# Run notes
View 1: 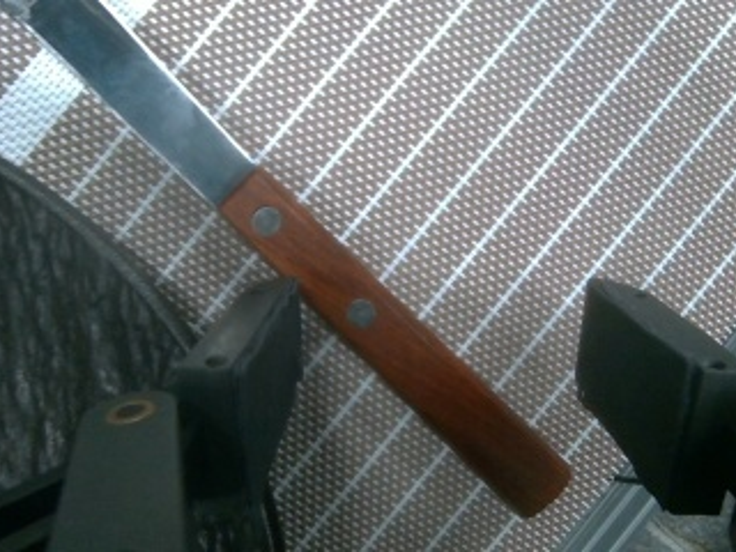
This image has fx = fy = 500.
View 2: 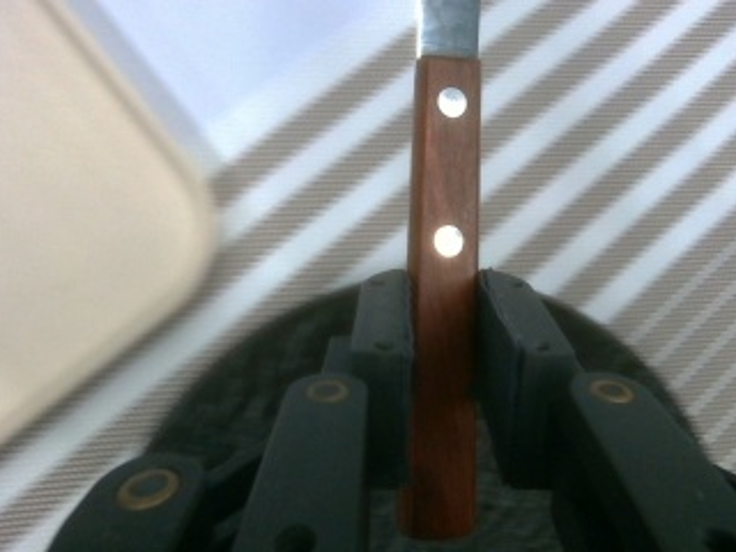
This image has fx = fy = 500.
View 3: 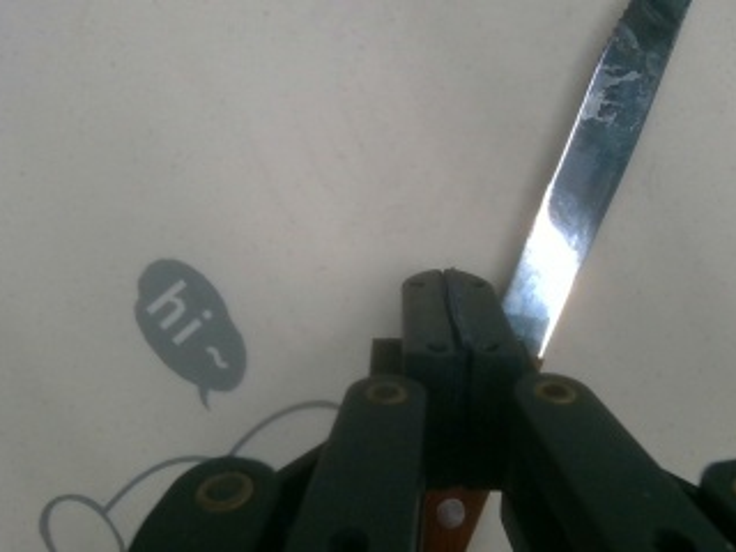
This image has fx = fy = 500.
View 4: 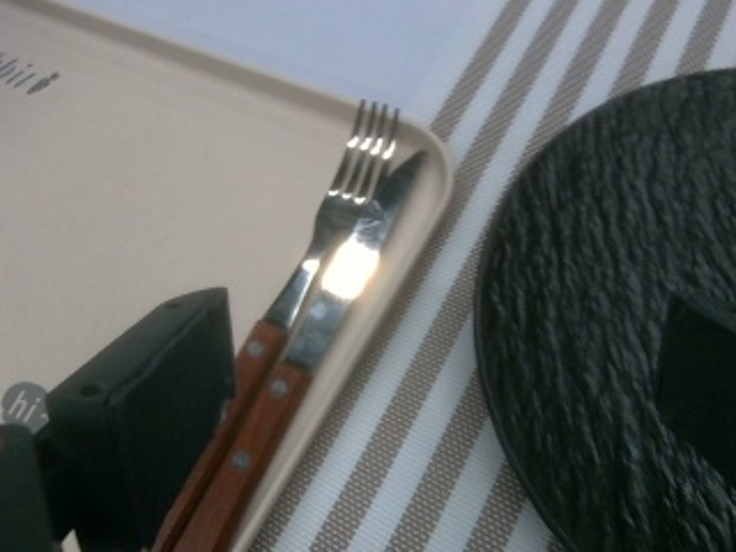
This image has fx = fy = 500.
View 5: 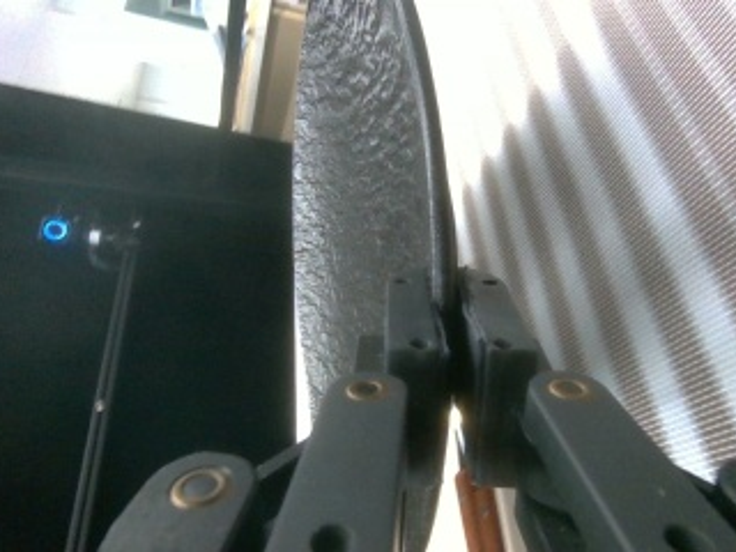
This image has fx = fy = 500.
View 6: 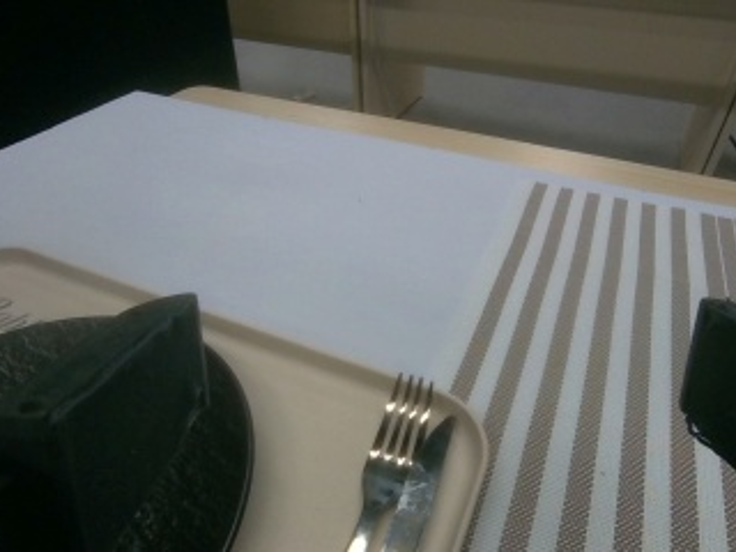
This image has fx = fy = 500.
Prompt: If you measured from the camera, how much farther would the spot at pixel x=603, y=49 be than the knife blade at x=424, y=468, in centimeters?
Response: The spot at pixel x=603, y=49 sits 114.0 centimetres further back.

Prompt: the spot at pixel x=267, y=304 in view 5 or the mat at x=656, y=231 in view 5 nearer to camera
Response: The mat at x=656, y=231 in view 5 is closer.

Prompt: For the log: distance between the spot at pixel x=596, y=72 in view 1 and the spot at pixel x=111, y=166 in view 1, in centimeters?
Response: About 11.2 centimetres, straight-line.

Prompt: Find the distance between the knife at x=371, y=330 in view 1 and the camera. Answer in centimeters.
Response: Around 10.9 centimetres.

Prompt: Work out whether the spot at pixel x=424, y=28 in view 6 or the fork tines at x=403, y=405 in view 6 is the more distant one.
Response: The spot at pixel x=424, y=28 in view 6 sits farther back.

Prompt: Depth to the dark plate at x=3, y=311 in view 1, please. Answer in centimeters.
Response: About 9.9 centimetres.

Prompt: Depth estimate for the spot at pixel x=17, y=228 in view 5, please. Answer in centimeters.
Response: The camera is 124.7 centimetres from the spot at pixel x=17, y=228 in view 5.

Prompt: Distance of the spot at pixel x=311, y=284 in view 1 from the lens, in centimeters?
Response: The depth is 10.9 centimetres.

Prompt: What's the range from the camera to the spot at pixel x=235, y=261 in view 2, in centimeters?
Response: I'd estimate 17.9 centimetres.

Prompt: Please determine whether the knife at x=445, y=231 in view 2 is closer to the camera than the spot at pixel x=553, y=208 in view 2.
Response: Yes.

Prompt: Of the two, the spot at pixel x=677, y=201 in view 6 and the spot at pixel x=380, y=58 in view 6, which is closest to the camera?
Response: The nearer one is the spot at pixel x=677, y=201 in view 6.

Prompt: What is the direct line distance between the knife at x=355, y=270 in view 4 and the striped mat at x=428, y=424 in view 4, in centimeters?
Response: Roughly 6.7 centimetres in a straight line.

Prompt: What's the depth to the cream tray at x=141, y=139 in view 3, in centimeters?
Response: Its depth is about 11.3 centimetres.

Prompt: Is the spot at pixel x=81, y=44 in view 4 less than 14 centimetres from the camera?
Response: No.

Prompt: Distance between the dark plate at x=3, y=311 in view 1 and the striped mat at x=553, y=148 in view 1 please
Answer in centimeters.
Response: Close to 12.0 centimetres.

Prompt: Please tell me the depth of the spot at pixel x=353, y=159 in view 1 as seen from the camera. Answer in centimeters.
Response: The depth is 11.3 centimetres.

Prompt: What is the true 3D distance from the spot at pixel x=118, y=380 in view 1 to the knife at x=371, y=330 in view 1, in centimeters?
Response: I'd say 5.1 centimetres.

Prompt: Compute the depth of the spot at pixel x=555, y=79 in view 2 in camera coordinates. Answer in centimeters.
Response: About 19.0 centimetres.

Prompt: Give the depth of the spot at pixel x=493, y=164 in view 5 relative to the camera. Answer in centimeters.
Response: It's roughly 24.2 centimetres from the lens.

